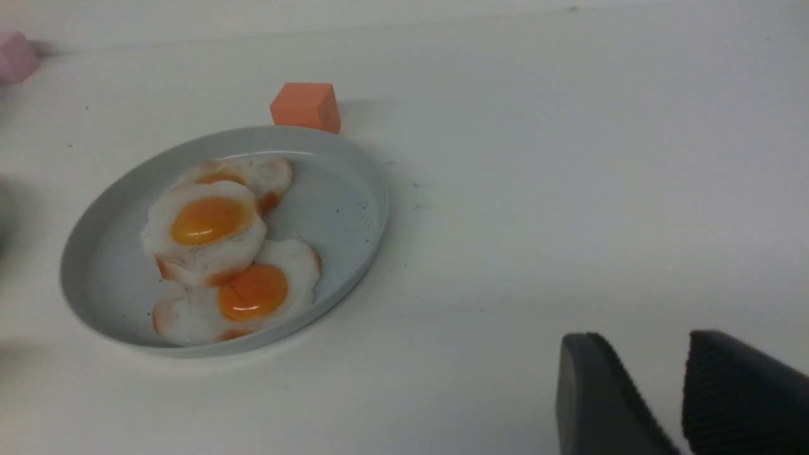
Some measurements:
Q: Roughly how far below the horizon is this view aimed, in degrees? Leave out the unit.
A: 43
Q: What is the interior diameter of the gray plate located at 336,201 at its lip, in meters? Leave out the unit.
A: 0.17
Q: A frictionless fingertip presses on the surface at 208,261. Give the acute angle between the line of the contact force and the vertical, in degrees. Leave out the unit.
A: 5
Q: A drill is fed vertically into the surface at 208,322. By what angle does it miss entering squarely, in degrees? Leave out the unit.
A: 5
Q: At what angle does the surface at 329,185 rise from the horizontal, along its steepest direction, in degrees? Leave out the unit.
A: 1
